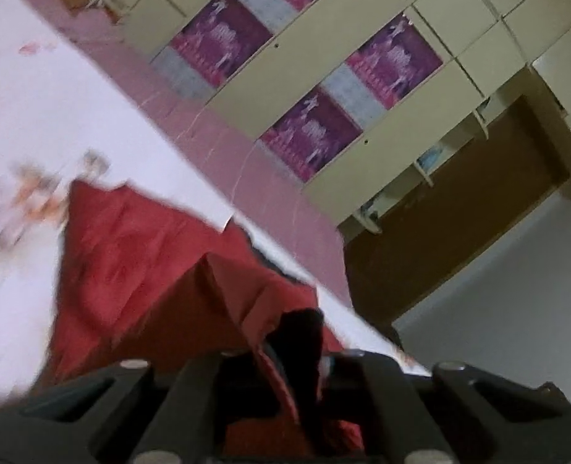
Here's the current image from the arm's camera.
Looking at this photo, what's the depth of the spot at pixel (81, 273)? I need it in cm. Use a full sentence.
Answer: In camera coordinates, the spot at pixel (81, 273) has a depth of 31.3 centimetres.
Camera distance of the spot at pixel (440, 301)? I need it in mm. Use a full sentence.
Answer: Seen from the camera, the spot at pixel (440, 301) lies at a depth of 3369 millimetres.
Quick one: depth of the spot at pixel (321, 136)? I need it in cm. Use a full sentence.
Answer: Relative to the camera, the spot at pixel (321, 136) sits at a depth of 245.6 centimetres.
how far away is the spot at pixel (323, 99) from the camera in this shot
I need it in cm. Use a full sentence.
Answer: The range from the camera to the spot at pixel (323, 99) is 236.1 centimetres.
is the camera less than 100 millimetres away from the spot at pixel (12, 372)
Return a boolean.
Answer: False
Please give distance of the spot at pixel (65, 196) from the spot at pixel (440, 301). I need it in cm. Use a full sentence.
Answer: The real-world distance between the spot at pixel (65, 196) and the spot at pixel (440, 301) is approximately 334.2 centimetres.
